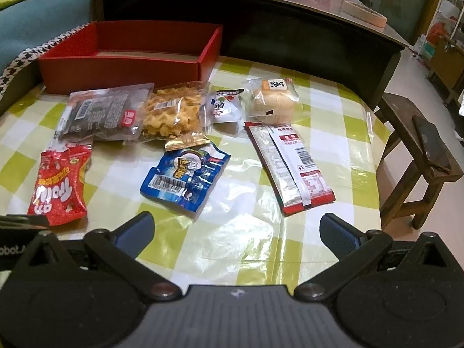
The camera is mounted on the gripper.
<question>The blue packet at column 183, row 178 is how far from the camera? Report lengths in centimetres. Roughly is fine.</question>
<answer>25 cm</answer>
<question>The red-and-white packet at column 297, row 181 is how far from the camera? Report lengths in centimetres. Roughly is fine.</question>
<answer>27 cm</answer>
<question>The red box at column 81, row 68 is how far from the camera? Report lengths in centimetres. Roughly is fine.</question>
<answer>31 cm</answer>
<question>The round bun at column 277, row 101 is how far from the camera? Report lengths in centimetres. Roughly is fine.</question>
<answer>31 cm</answer>
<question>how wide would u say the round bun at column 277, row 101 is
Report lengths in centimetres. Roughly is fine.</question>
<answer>5 cm</answer>
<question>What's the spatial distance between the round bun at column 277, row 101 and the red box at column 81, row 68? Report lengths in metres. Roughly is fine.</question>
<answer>0.29 m</answer>
